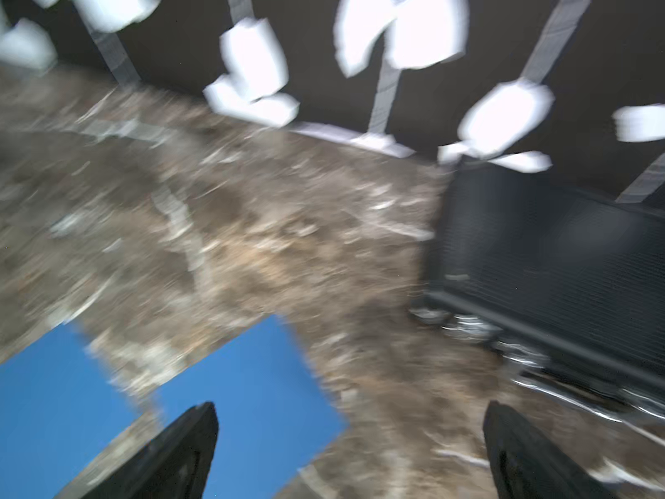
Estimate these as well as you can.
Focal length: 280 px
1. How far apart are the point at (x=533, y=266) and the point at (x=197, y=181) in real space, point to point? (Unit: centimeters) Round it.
39 centimeters
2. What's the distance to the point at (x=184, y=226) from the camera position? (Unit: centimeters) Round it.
Close to 33 centimeters.
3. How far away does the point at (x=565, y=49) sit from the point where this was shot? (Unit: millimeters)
Maybe 297 millimeters.
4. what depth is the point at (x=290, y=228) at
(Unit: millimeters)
338 millimeters or so.
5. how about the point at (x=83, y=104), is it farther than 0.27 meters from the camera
Yes.
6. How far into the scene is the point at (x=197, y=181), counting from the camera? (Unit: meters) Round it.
I'd estimate 0.37 meters.
